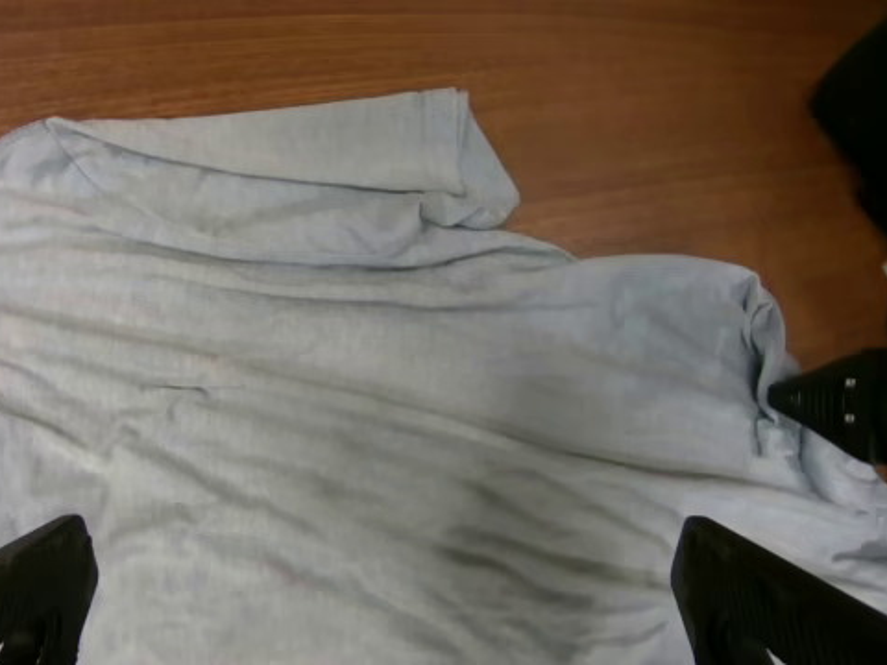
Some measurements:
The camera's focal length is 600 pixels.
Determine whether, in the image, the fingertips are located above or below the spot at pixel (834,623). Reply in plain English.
The fingertips appear above the spot at pixel (834,623) in the image.

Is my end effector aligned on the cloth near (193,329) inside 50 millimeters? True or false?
false

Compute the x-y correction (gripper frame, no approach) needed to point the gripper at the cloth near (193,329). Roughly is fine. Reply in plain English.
To line the gripper up with the cloth near (193,329) in its own frame, it should move 10 centimeters to the left and 6 centimeters down.

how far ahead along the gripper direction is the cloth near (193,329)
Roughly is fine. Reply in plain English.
The axial distance from the jaws to the cloth near (193,329) is 20 centimeters.

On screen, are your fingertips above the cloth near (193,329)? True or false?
False.

